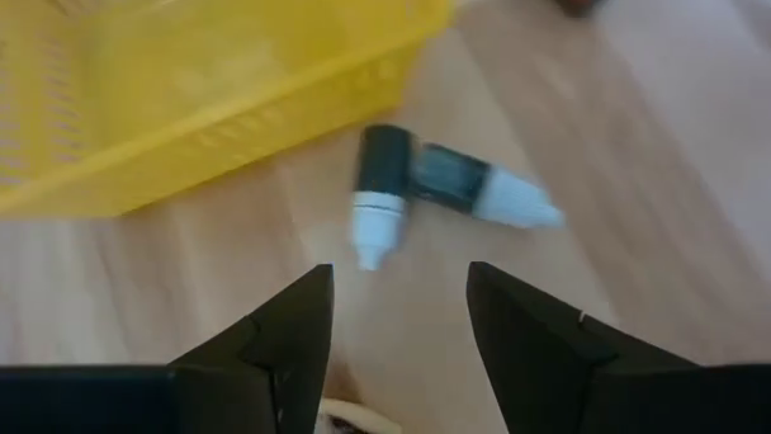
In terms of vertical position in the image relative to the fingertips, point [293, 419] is further down.
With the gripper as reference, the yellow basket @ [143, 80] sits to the left.
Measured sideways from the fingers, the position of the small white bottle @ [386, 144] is 0.4 centimeters left.
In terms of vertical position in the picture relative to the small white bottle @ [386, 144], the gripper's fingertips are further down.
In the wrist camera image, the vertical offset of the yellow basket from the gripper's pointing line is 4.8 centimeters up.
